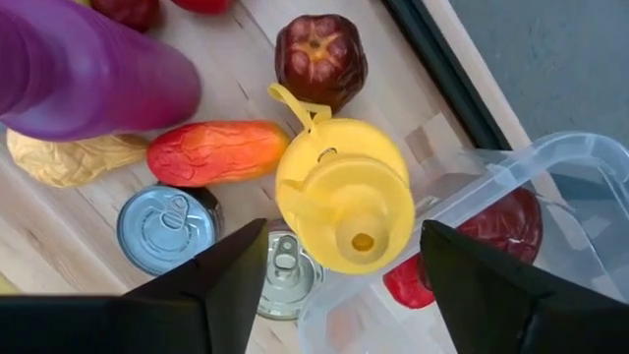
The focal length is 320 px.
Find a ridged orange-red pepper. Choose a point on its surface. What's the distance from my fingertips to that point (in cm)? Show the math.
Where the fingertips would meet: pixel (345, 232), depth ≈ 10.9 cm
Ridged orange-red pepper: pixel (219, 152), depth ≈ 24.7 cm
Ahead = object depth − fingertip depth = 24.7 − 10.9 = 13.8 cm
Right of the fingertips ≈ -8.5 cm
Down from the fingertips ≈ -3.8 cm
Distance = √(ahead² + right² + down²) = √(13.8² + (-8.5)² + (-3.8)²) = 16.6 cm
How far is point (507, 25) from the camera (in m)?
1.082
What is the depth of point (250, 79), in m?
0.281
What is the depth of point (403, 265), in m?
0.265
